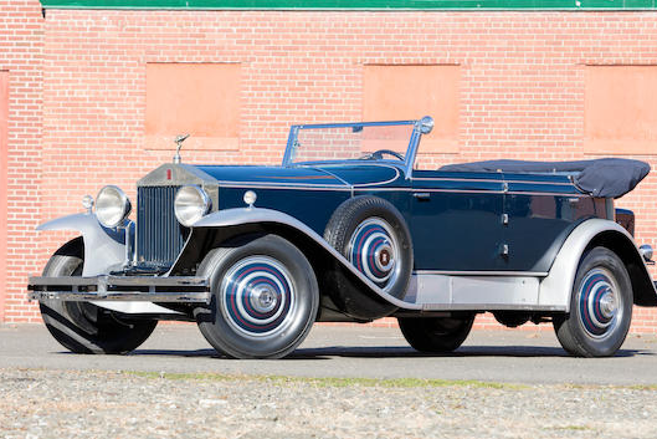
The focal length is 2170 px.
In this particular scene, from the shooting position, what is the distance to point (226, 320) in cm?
1447

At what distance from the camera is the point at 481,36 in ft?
90.8

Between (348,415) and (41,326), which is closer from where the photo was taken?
(348,415)

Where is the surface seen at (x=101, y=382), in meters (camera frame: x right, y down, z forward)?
(-1.25, 0.89, 11.93)

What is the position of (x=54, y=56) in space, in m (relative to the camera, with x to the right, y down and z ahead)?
(-3.54, -2.10, 28.03)

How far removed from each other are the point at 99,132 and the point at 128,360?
13.0 m

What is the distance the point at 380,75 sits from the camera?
27832 mm

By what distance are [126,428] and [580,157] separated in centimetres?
1855

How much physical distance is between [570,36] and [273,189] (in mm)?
12861

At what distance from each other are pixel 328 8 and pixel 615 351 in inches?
435

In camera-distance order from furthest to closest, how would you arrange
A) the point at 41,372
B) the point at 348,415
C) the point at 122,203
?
the point at 122,203, the point at 41,372, the point at 348,415

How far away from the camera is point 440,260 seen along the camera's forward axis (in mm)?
16553

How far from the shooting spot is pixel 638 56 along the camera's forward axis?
27.5m

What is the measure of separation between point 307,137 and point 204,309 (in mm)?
4369

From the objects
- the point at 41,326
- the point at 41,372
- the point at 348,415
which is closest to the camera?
the point at 348,415

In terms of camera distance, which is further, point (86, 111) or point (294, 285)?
point (86, 111)

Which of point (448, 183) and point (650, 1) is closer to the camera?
point (448, 183)

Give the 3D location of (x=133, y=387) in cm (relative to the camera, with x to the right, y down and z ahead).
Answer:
(-104, 89, 1156)

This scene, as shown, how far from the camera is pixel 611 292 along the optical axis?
1767 centimetres

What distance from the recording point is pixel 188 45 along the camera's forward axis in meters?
28.0

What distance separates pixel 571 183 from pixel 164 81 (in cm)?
1093

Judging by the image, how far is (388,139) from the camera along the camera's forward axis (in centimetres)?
1756

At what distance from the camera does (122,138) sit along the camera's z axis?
27.9 m
